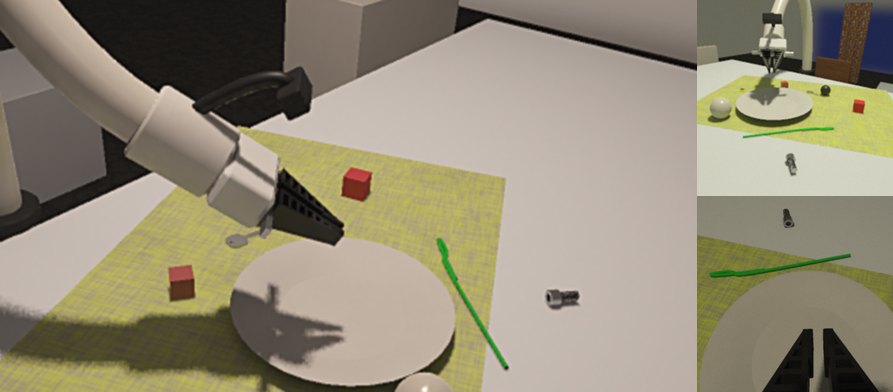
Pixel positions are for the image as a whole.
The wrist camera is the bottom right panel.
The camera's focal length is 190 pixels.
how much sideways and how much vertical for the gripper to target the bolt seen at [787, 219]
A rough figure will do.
left by 0.05 meters, up by 0.05 meters

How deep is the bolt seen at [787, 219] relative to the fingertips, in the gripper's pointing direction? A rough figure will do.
0.26 meters

